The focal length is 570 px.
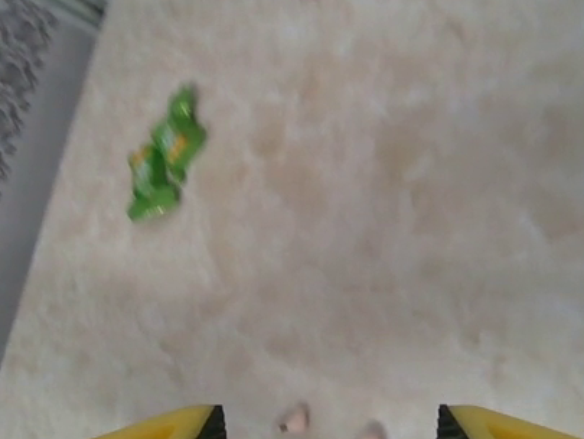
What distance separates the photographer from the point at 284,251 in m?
0.456

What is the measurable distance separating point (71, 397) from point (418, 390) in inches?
15.34

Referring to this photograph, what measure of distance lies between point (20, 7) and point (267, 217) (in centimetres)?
48.8

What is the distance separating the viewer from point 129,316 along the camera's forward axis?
1.846ft

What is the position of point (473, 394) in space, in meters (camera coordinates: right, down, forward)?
(0.109, 0.105, 0.333)

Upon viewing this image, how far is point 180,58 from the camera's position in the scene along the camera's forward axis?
620 mm

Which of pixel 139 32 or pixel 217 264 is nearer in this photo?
pixel 217 264

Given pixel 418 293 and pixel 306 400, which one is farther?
pixel 306 400

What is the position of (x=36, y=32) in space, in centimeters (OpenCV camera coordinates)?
(-32.8, -24.1, 74.8)

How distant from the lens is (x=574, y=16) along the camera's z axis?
35.0 centimetres

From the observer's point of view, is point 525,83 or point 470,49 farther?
point 470,49

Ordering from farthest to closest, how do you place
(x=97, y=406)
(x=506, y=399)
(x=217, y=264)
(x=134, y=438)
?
(x=97, y=406) > (x=217, y=264) > (x=506, y=399) > (x=134, y=438)

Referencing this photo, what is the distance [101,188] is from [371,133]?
0.354m

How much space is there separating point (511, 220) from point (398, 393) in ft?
0.434

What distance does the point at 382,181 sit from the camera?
1.356 feet

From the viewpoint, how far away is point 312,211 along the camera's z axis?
45.0cm

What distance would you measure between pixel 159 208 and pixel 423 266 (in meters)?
0.286

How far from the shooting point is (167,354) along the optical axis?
0.513 m

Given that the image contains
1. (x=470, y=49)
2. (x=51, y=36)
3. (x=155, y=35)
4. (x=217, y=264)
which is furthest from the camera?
(x=51, y=36)

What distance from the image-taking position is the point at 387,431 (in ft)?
1.191

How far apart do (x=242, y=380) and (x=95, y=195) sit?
1.037 ft

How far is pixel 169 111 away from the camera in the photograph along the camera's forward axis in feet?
1.886

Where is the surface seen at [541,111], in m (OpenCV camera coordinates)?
(0.158, -0.068, 0.350)
